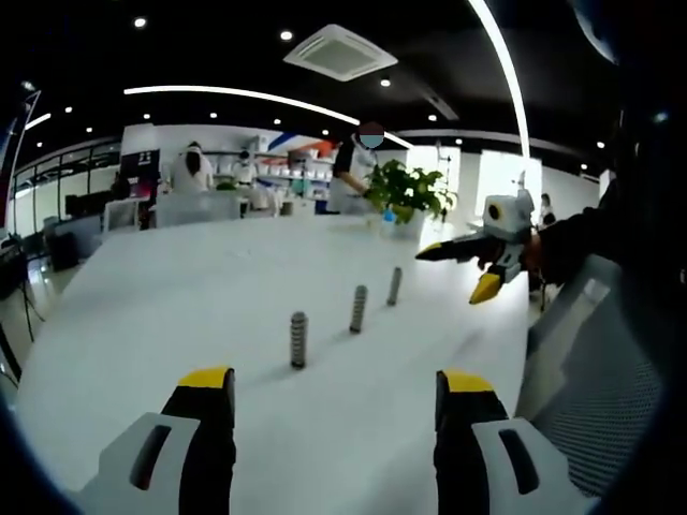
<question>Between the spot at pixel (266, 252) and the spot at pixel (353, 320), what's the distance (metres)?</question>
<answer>~0.380 metres</answer>
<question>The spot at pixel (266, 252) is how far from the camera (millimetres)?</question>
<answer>~567 millimetres</answer>
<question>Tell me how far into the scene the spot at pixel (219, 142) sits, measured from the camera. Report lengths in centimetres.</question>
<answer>~377.2 centimetres</answer>
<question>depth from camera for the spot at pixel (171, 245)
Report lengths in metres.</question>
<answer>~0.563 metres</answer>
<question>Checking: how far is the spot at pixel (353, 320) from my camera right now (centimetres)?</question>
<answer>~26.4 centimetres</answer>
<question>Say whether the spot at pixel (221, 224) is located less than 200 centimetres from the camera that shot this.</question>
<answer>yes</answer>
